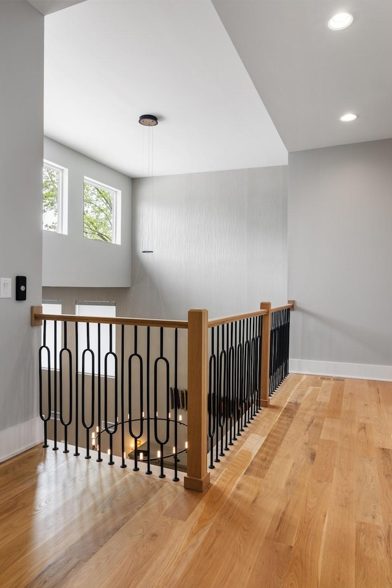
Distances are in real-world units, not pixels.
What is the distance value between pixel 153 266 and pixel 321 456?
4958mm

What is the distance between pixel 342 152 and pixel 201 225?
2.62 meters

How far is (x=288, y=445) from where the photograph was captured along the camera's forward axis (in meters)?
2.49

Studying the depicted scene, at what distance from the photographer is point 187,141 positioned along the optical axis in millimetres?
5145

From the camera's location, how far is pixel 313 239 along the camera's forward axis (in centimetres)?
459

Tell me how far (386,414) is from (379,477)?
115 cm

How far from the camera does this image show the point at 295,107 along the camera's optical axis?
139 inches

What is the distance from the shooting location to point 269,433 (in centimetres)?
271

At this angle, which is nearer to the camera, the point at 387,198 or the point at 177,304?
the point at 387,198

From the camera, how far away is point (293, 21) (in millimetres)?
2418

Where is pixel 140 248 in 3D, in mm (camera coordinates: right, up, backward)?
(-999, 822, -6906)

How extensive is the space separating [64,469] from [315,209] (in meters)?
3.82

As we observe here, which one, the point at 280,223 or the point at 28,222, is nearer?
the point at 28,222

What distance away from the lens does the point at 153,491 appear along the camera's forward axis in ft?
6.27

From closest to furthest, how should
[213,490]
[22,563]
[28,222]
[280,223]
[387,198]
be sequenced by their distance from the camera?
[22,563] → [213,490] → [28,222] → [387,198] → [280,223]

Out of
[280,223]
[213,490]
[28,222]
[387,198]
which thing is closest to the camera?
[213,490]

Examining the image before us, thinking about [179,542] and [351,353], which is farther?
[351,353]

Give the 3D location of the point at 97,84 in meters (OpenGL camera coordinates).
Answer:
(-0.96, 2.04, -3.73)

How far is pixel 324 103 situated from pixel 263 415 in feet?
9.12

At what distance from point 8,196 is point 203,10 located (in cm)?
190

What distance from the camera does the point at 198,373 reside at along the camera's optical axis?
6.36 feet

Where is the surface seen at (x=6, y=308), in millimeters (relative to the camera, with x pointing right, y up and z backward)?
(-1109, -84, -2242)

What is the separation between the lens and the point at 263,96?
3.38 metres
